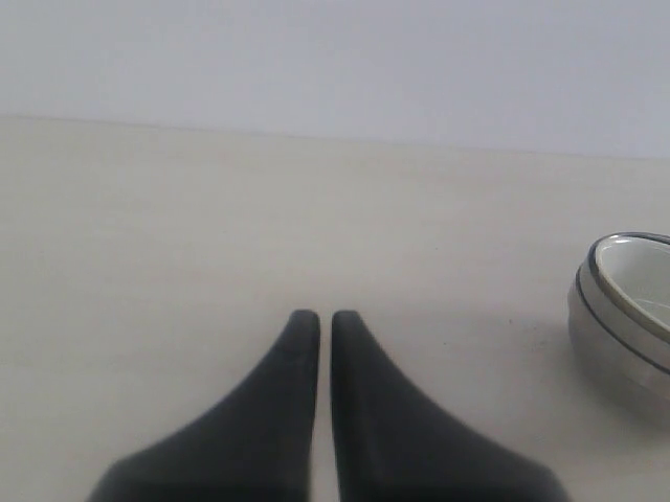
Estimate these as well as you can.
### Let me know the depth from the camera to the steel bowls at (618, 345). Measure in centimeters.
30.5 cm.

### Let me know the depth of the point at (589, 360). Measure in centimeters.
33.8 cm.

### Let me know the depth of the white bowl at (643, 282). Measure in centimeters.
36.4 cm.

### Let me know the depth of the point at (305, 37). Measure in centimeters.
61.8 cm.

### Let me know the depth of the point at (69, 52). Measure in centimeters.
63.3 cm.

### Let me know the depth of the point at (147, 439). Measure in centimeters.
30.3 cm.

